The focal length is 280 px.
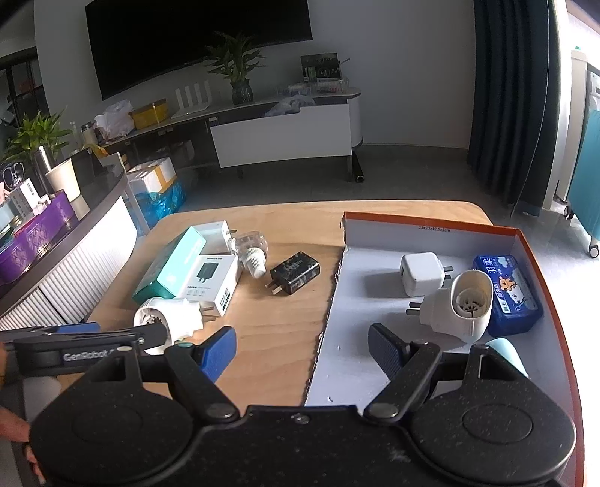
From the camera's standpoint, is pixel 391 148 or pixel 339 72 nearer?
pixel 339 72

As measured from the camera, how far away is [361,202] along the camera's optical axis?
15.91 inches

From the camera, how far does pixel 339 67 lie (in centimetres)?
106.7

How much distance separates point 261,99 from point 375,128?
616 millimetres

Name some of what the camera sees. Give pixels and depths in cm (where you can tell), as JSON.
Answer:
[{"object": "box", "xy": [431, 232], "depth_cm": 28.6}, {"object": "blue jar", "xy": [506, 354]}]

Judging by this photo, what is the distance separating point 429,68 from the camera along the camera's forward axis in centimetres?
103.2

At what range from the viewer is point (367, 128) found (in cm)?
133.3

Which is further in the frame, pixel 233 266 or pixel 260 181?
pixel 260 181

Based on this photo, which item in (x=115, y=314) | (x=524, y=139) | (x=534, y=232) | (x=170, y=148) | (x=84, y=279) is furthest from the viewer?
(x=170, y=148)

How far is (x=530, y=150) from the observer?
2.361 ft

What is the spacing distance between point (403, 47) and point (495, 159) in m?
0.690

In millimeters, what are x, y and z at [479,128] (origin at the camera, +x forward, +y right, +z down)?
(1041, 858, -661)

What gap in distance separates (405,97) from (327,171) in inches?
22.79

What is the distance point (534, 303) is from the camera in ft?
0.632

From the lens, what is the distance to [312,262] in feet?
0.951

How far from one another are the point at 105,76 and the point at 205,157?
2.969 ft

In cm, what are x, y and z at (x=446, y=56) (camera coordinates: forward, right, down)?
(95.7, 70.8, -102.9)

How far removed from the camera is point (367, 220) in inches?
11.85
